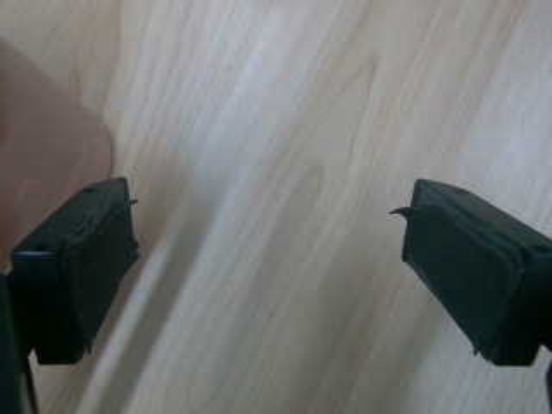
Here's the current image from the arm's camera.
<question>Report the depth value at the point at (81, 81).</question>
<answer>16.6 centimeters</answer>
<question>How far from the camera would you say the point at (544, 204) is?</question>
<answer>13.3 centimeters</answer>
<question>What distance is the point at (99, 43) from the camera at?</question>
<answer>16.9 centimeters</answer>
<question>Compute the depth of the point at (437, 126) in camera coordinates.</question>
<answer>14.3 centimeters</answer>
